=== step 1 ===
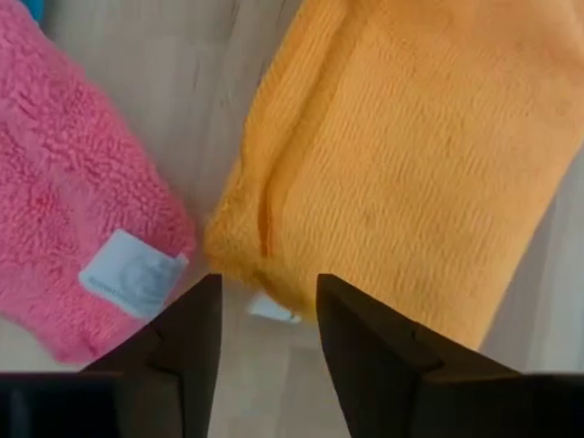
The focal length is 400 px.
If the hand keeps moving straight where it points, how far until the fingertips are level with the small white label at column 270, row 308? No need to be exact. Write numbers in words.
Twenty-eight millimetres.
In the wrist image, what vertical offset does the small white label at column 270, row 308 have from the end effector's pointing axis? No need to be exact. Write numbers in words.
Down by twenty-four millimetres.
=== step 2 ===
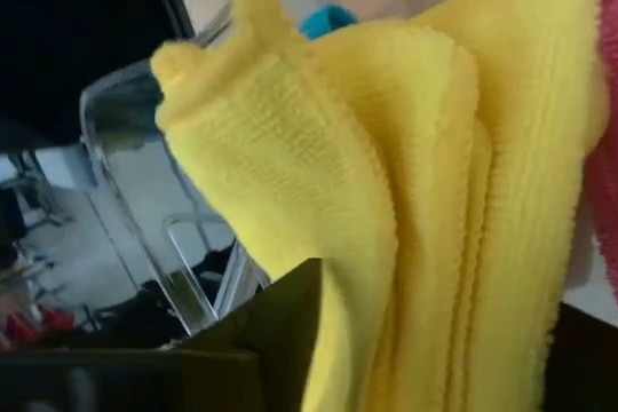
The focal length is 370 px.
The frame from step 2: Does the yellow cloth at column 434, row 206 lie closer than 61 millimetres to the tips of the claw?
Yes.
